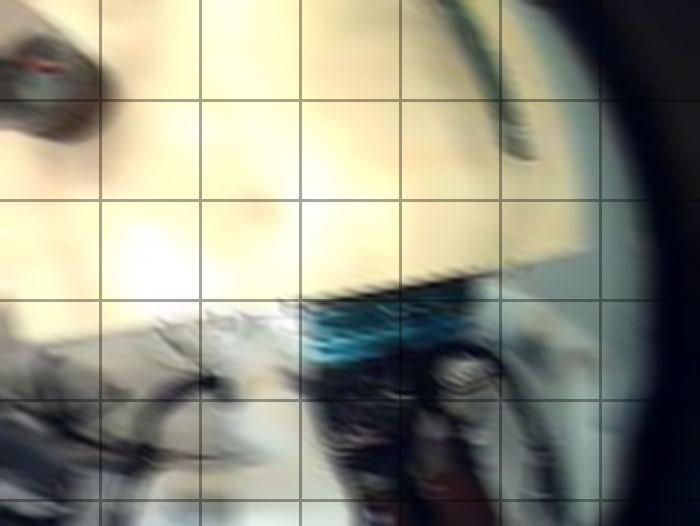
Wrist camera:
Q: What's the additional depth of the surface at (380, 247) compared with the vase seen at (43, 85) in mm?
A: 292
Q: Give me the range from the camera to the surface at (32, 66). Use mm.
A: 99
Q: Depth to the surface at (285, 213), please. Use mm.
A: 351
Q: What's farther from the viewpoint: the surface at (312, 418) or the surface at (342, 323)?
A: surface at (342, 323)
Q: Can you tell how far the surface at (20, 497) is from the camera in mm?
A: 359
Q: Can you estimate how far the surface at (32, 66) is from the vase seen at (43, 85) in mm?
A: 24
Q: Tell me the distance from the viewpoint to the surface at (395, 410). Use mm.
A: 671
